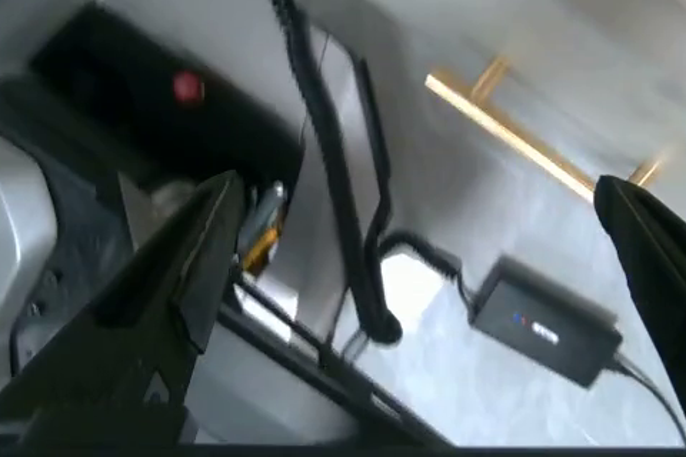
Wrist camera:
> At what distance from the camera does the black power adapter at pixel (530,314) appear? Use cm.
73.1 centimetres
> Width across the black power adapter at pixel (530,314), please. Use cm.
12.7 centimetres
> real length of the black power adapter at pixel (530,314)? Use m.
0.228 metres
